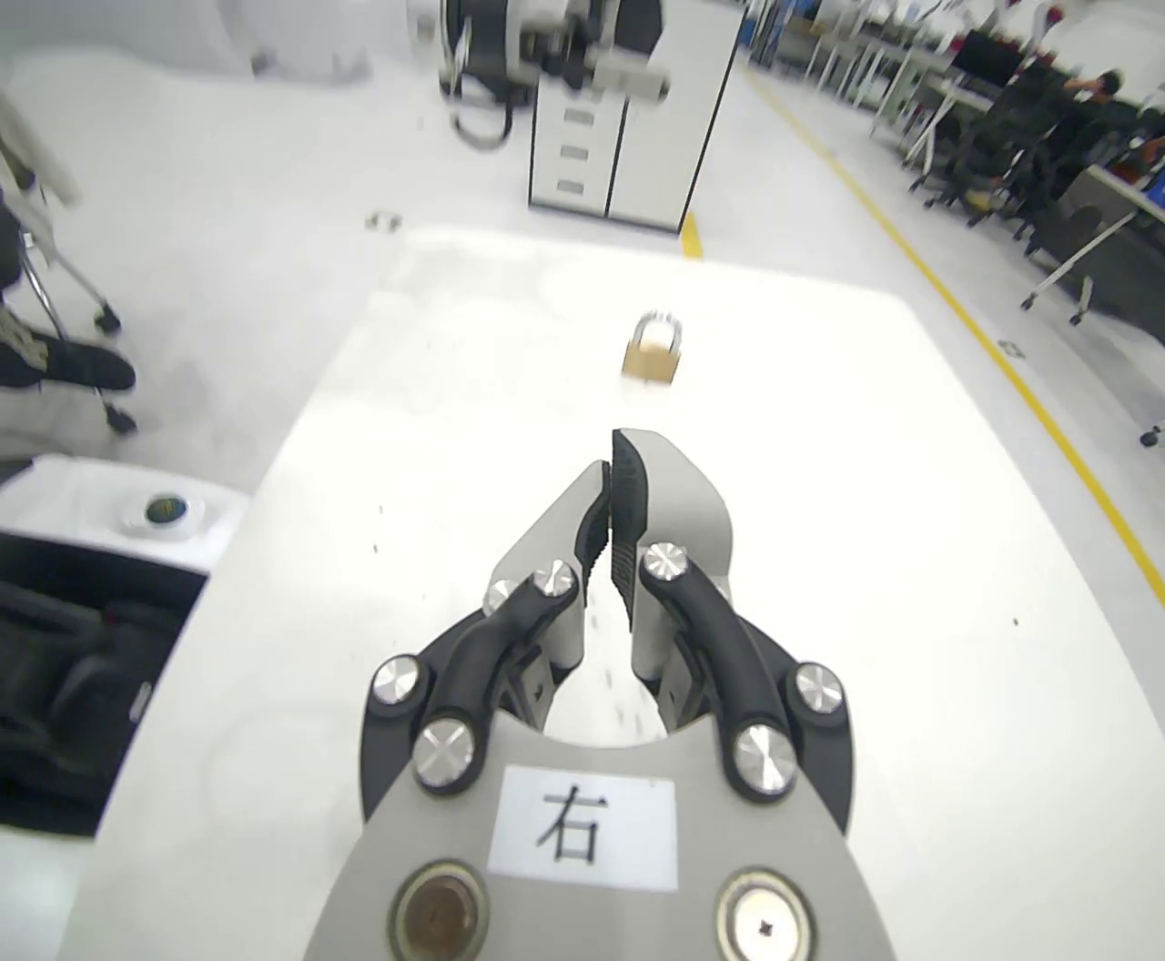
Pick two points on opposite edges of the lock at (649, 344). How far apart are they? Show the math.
Real size ~ 4.1 cm
Opposite edges: (630, 340), (679, 352)
Apparent size = sqrt((679 - 630)**2 + (352 - 340)**2) = 50 px
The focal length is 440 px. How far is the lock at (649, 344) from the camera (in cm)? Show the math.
Distance from the camera = focal length * real size / apparent size = 440 * 4.1 / 50 = 36.1 cm
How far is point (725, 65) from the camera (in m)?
1.358
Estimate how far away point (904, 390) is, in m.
0.397
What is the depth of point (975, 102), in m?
2.825
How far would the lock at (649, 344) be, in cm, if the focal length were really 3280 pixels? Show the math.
Distance from the camera = focal length * real size / apparent size = 3280 * 4.1 / 50 = 269.0 cm
